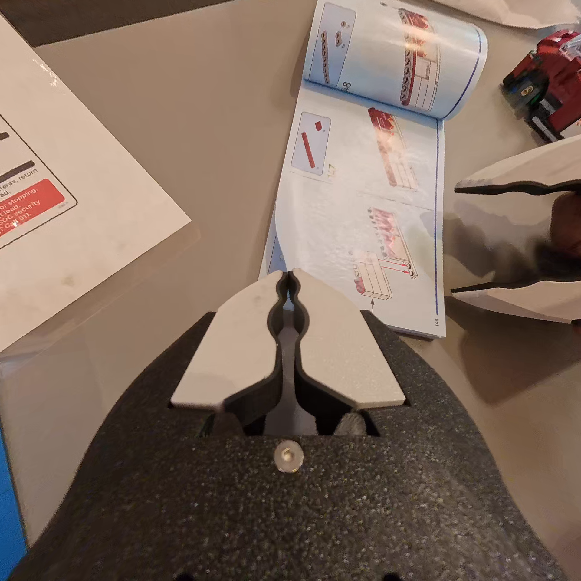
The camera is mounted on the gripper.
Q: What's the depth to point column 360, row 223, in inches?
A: 7.0
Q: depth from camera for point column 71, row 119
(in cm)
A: 16.8
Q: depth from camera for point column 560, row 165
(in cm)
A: 12.8
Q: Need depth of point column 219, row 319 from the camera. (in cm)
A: 9.1
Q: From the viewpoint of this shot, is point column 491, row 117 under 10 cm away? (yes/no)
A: no
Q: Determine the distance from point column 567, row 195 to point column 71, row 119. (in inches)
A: 13.6
